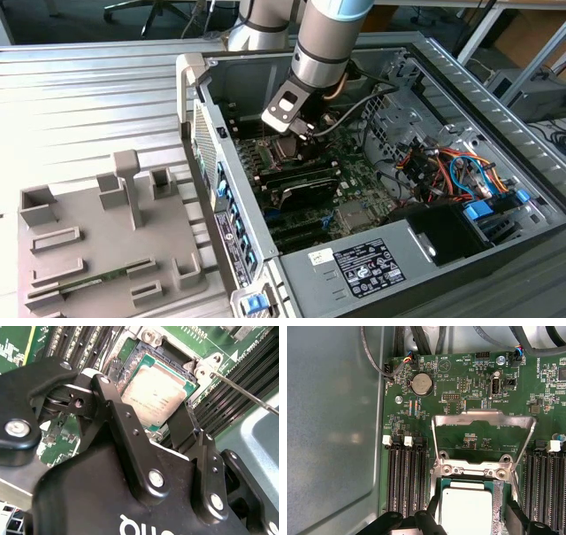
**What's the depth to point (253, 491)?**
~10.0 cm.

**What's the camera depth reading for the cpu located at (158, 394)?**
~14.4 cm.

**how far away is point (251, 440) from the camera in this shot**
~15.8 cm.

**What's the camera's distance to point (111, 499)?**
~6.1 cm.

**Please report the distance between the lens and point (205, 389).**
~14.7 cm.

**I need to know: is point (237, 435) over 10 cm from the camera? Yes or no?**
Yes.

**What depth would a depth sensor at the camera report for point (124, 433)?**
~7.8 cm.

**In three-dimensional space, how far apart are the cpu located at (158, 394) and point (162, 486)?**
~9.1 cm.

